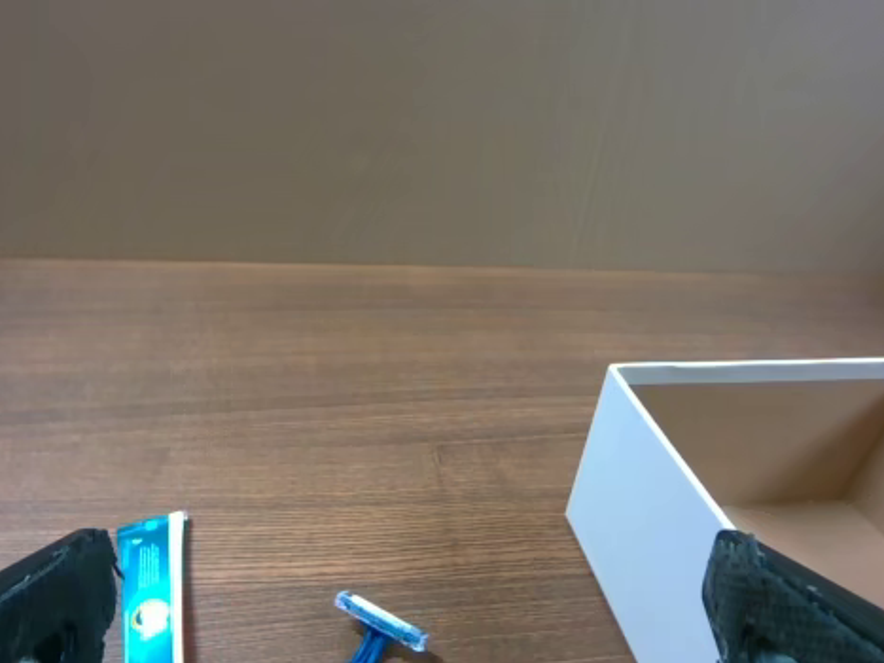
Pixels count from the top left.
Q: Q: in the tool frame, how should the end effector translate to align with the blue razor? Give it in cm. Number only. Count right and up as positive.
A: [-1.0, -15.1]
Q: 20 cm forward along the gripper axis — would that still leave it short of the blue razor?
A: no
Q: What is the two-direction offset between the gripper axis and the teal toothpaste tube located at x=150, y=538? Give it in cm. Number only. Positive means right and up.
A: [-12.8, -14.5]
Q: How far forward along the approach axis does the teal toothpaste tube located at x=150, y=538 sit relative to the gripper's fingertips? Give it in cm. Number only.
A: 15.4
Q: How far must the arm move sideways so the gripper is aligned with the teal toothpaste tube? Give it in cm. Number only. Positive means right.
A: -12.8
